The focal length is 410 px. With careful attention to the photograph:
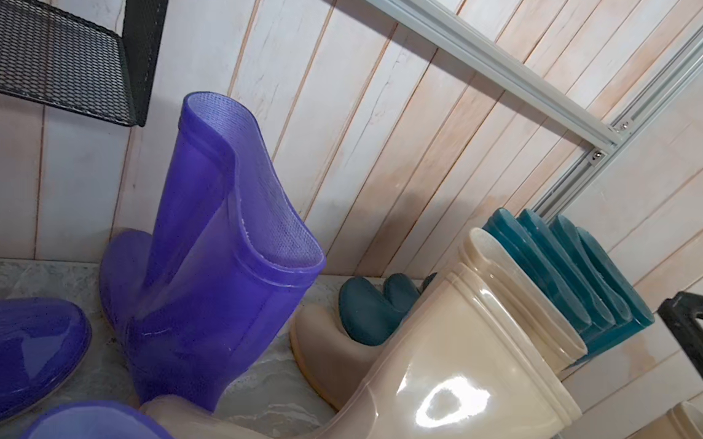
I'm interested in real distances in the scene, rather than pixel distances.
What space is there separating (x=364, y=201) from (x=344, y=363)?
235mm

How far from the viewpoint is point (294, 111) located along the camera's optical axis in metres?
0.49

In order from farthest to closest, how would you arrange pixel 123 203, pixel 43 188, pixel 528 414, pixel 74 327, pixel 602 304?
pixel 123 203 → pixel 43 188 → pixel 602 304 → pixel 74 327 → pixel 528 414

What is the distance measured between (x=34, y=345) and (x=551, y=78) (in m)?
0.66

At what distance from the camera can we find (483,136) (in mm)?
619

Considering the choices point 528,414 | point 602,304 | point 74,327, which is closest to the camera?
point 528,414

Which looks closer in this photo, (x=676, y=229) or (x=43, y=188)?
(x=43, y=188)

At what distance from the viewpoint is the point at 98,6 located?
37.5cm

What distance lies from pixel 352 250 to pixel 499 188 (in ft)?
0.92

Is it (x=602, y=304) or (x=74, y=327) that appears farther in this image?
(x=602, y=304)

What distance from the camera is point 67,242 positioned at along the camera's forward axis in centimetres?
48.7

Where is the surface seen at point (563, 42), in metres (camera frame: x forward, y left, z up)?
(0.556, -0.286, 0.220)

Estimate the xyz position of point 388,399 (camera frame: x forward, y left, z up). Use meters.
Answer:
(0.295, -0.028, -0.127)

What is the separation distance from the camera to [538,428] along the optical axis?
0.923ft

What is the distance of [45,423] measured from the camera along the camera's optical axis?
12.7 centimetres

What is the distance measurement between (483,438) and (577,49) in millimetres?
516

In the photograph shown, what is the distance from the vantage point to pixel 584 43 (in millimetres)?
565

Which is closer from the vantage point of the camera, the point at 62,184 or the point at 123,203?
the point at 62,184

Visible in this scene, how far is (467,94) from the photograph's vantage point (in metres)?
0.56

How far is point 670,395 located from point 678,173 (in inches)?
13.57

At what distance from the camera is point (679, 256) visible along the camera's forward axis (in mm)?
611

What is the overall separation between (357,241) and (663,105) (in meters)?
0.55

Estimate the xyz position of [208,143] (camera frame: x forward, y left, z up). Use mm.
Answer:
(295, 91, 44)
